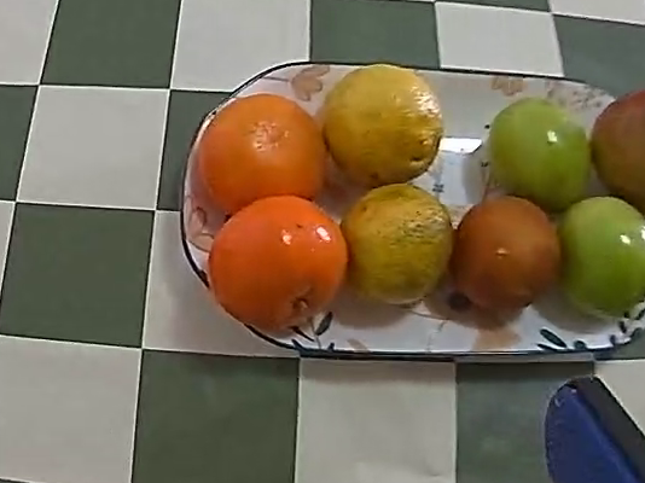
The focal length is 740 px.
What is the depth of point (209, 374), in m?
0.36
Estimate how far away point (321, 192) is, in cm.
36.1
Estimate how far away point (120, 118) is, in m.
0.42
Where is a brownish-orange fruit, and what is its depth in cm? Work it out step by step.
Location: (509, 245)
Edges: (497, 312), (516, 196)
Size in the image = √((516 − 497)² + (312 − 196)²) = 118 px
Actual size ≈ 5.5 cm
Depth = focal length × actual size ÷ size in the image = 740 × 5.5 ÷ 118 = 34.5 cm
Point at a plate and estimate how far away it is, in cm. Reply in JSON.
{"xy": [441, 326], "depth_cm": 35.2}
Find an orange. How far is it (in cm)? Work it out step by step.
Location: (280, 256)
Edges: (245, 321), (310, 203)
Size in the image = √((310 − 245)² + (321 − 203)²) = 135 px
Actual size ≈ 5.9 cm
Depth = focal length × actual size ÷ size in the image = 740 × 5.9 ÷ 135 = 32.3 cm
